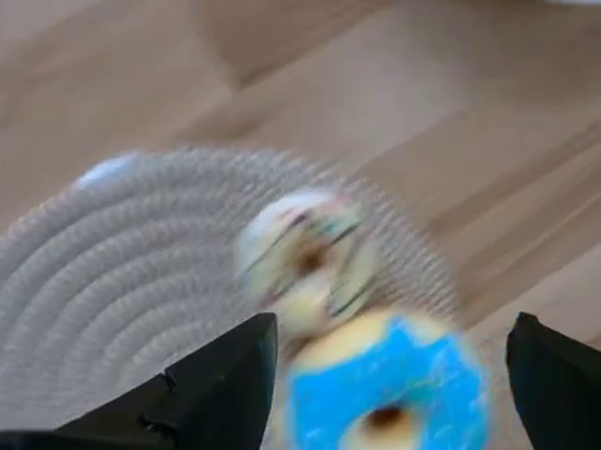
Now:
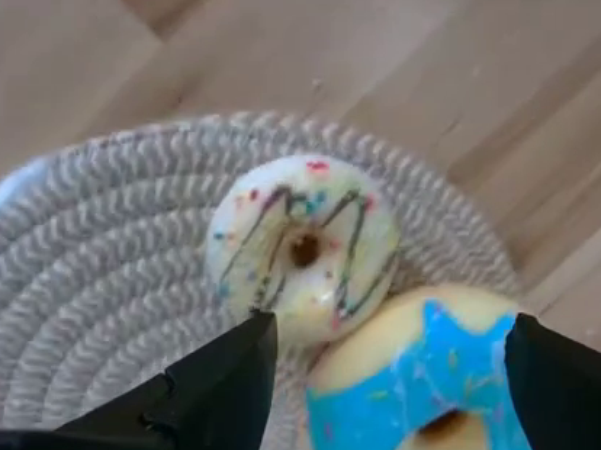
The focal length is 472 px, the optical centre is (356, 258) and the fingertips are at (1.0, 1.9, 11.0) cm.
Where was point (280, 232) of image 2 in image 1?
[297, 247]
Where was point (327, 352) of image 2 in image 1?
[309, 343]
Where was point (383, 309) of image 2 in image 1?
[357, 318]
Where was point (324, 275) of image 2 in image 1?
[322, 283]
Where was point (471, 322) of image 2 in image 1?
[420, 338]
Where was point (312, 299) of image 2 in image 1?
[309, 299]
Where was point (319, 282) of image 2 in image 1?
[316, 288]
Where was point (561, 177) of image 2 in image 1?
[507, 244]
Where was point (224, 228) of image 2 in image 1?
[255, 236]
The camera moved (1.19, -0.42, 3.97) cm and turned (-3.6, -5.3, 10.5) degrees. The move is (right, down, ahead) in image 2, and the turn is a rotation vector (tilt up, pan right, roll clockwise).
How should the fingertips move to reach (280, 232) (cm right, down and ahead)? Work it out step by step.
Match in image 1: (297, 247)
Lens distortion: small
Without the rotation = (297, 247) rotated by (3.6, 5.3, -10.5) degrees = (337, 225)
Shift in x = 337 - 280 = 57 px
Pixels from centre = 337 - 356 = -19 px
Depth = (focal length * move right - pixels from centre * move ahead) / shift = (472 * 1.19 - (-19) * 3.97) / 57 = (561.68 - (-75.43)) / 57 = 637.11 / 57 = 11.2 cm
Right of the camera = (x - centre x) * depth / focal length = (280 - 356) * 11.2 / 472 = -1.8 cm
Down from the camera = (y - centre y) * depth / focal length = (232 - 258) * 11.2 / 472 = -0.6 cm
Offset = (right, down, depth) - fingertips = (-1.8, -0.6, 11.2) - (1.0, 1.9, 11.0) = (-2.8, -2.5, 0.2) cm
If I closed now, would that point be between the fingertips? no
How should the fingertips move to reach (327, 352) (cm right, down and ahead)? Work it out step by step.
Match in image 1: (309, 343)
Lens distortion: small
Without the rotation = (309, 343) rotated by (3.6, 5.3, -10.5) degrees = (366, 316)
Shift in x = 366 - 327 = 39 px
Pixels from centre = 366 - 356 = 10 px
Depth = (focal length * move right - pixels from centre * move ahead) / shift = (472 * 1.19 - 10 * 3.97) / 39 = (561.68 - 39.7) / 39 = 521.98 / 39 = 13.4 cm
Right of the camera = (x - centre x) * depth / focal length = (327 - 356) * 13.4 / 472 = -0.8 cm
Down from the camera = (y - centre y) * depth / focal length = (352 - 258) * 13.4 / 472 = 2.7 cm
Offset = (right, down, depth) - fingertips = (-0.8, 2.7, 13.4) - (1.0, 1.9, 11.0) = (-1.8, 0.8, 2.4) cm
If I closed now, would that point be between the fingertips? no
